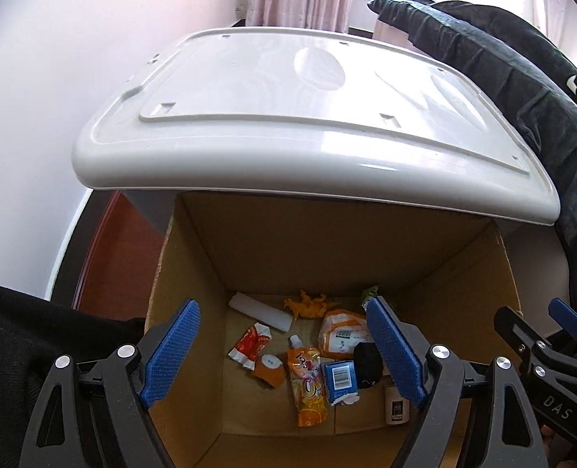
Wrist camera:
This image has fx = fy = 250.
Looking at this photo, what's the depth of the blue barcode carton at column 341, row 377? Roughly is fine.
The depth is 353 mm.
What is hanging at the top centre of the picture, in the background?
A pale pink curtain
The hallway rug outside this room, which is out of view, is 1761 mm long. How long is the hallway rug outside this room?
The hallway rug is 1761 mm long.
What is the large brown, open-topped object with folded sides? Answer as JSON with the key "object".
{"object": "cardboard box"}
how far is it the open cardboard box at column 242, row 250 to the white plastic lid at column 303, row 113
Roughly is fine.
About 174 mm, straight-line.
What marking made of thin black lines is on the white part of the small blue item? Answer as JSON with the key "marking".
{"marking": "barcode"}
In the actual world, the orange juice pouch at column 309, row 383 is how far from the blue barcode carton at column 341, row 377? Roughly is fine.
Roughly 54 mm in a straight line.
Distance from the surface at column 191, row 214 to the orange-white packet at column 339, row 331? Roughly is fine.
That's roughly 314 mm.
